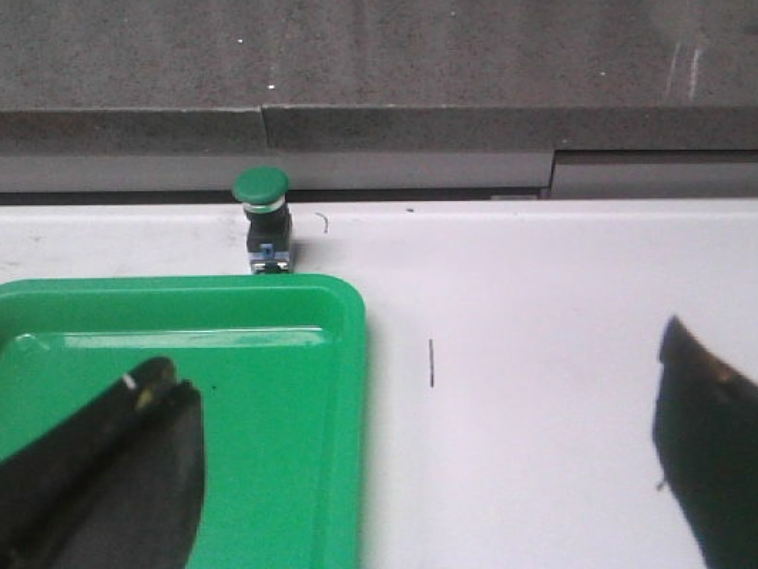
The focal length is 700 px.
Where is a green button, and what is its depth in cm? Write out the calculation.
Pixel: (262, 184)
Edge pixels: (234, 185), (288, 185)
Span in pixels = 288 − 234 = 54 px
True span ≈ 3.7 cm
Distance = focal length × true span ÷ span in pixels = 700 × 3.7 ÷ 54 = 48.0 cm
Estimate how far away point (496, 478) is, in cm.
39.3
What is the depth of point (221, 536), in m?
0.37
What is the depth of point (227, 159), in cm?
56.1
